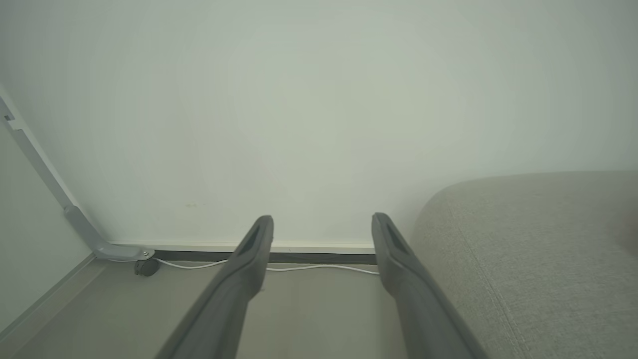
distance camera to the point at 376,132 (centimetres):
52.5
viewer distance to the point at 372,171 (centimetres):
57.7
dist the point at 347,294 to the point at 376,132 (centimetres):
42.3
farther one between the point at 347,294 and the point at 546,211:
point at 347,294
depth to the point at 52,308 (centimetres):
68.8
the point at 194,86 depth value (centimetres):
52.1
